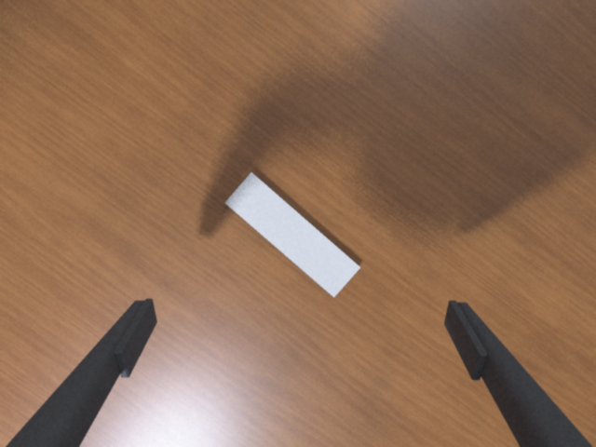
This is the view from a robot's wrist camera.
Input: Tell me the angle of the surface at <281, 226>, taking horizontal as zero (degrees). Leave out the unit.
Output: 0
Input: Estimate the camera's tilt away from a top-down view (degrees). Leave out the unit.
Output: 3
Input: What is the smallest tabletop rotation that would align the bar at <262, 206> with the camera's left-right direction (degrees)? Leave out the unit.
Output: 41
